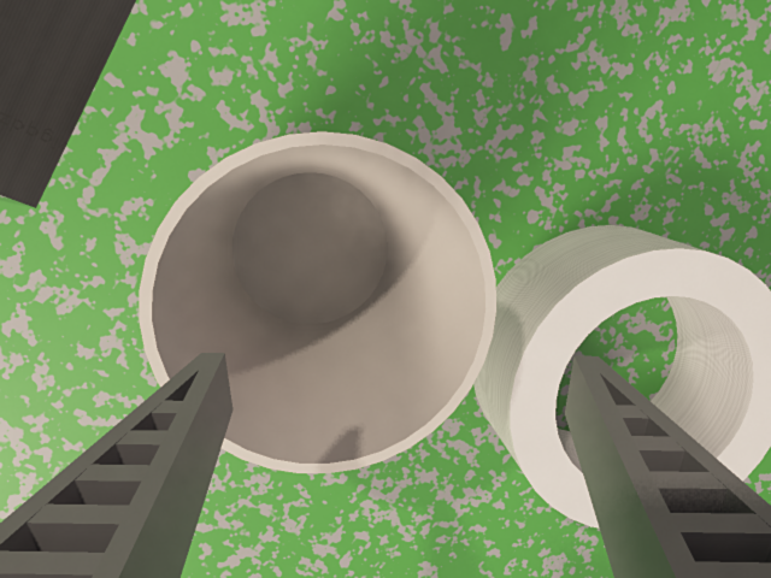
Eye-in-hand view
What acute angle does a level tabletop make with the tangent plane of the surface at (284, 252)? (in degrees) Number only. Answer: 0
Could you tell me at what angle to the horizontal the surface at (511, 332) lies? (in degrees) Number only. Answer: 90
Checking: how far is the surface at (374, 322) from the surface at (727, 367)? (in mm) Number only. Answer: 138
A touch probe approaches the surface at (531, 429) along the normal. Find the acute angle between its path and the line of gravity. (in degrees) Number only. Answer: 0
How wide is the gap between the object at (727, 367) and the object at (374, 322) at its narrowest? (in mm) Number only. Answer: 34
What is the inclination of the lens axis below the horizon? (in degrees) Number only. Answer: 73
